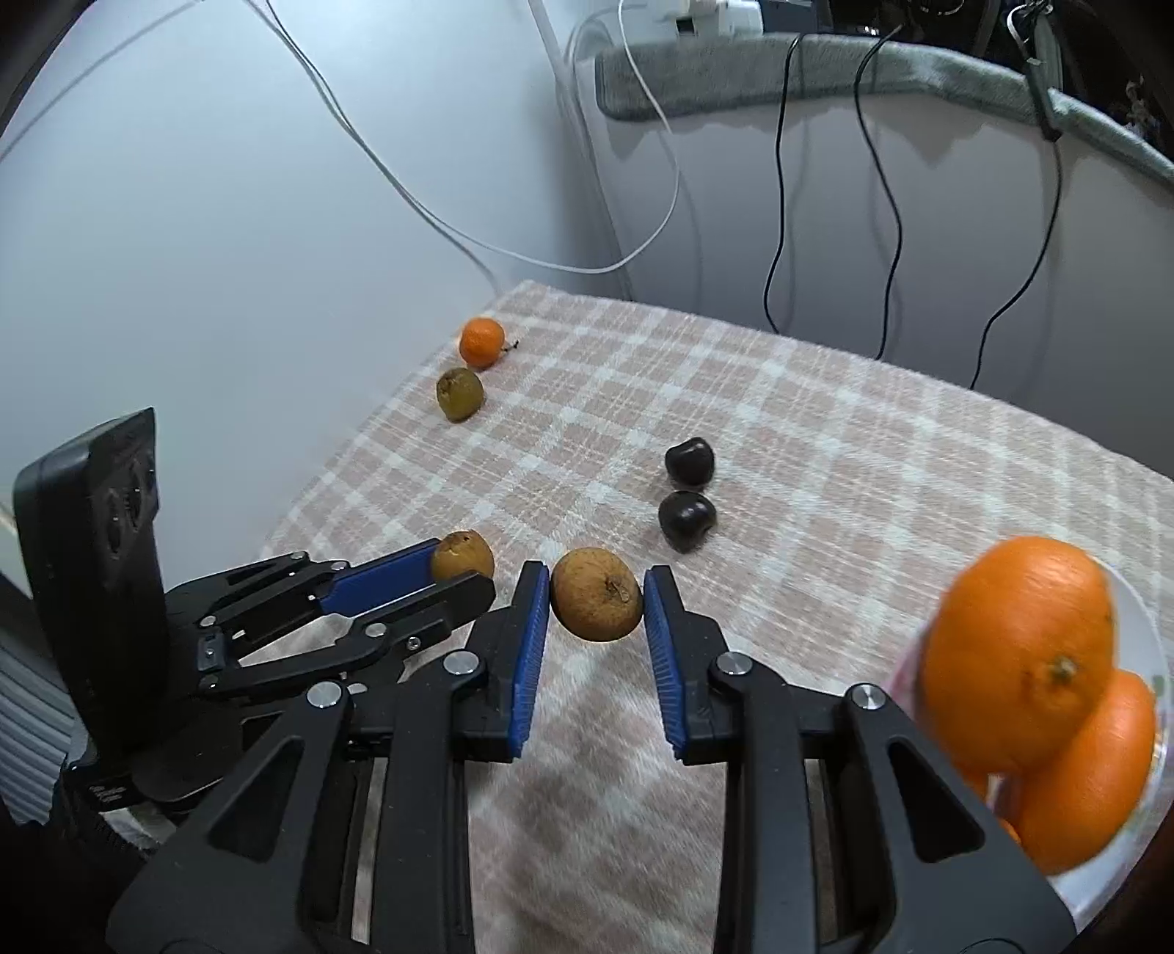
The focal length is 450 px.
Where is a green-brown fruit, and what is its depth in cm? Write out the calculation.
Location: (458, 389)
Opposite edges: (449, 369), (470, 416)
Size in the image = √((470 − 449)² + (416 − 369)²) = 51 px
Actual size ≈ 3.5 cm
Distance = focal length × actual size / size in the image = 450 × 3.5 / 51 = 30.9 cm
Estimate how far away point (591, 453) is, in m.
0.254
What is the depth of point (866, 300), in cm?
37.5
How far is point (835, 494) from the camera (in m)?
0.196
